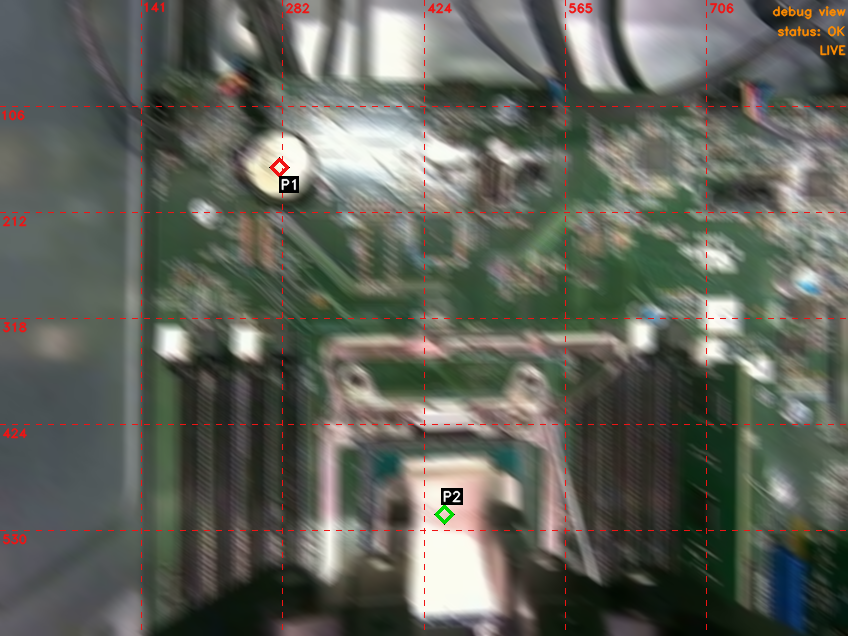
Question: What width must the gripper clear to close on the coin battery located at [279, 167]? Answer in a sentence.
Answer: The coin battery located at [279, 167] measures 2.2 cm across.

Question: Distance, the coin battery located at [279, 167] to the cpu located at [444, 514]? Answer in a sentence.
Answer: The vector from the coin battery located at [279, 167] to the cpu located at [444, 514] has a length of 11.7 cm.

